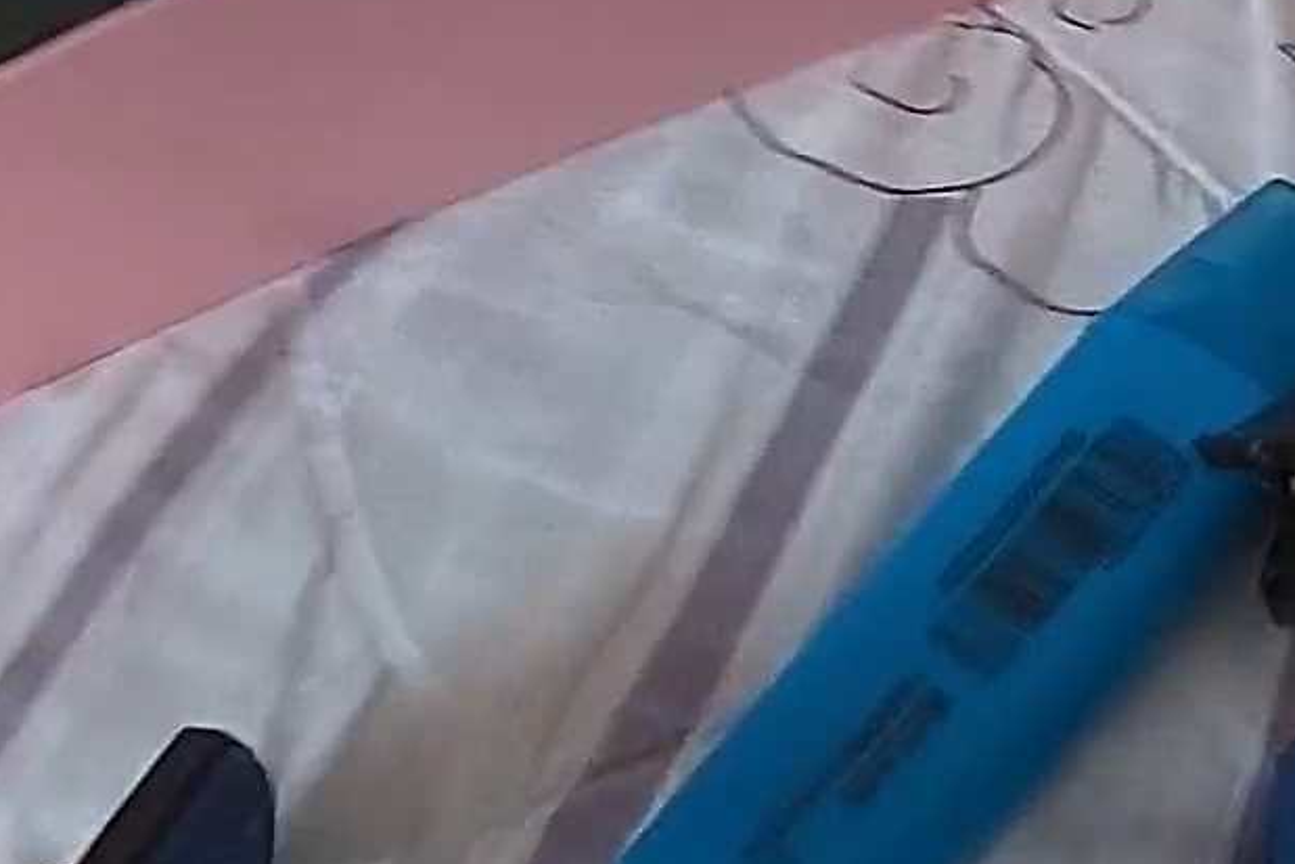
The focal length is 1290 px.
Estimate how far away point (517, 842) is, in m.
0.115
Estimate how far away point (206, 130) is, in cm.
14.5
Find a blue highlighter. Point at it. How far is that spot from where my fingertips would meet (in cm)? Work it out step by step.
Where the fingertips would meet: pixel (761, 712), depth ≈ 13.1 cm
Blue highlighter: pixel (1078, 534), depth ≈ 11.5 cm
Ahead = object depth - fingertip depth = 11.5 - 13.1 = -1.6 cm
Right of the fingertips ≈ 2.9 cm
Down from the fingertips ≈ -2.0 cm
Straight-line distance = sqrt(ahead^2 + right^2 + down^2) = sqrt((-1.6)^2 + 2.9^2 + (-2.0)^2) = 3.9 cm
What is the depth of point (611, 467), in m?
0.140
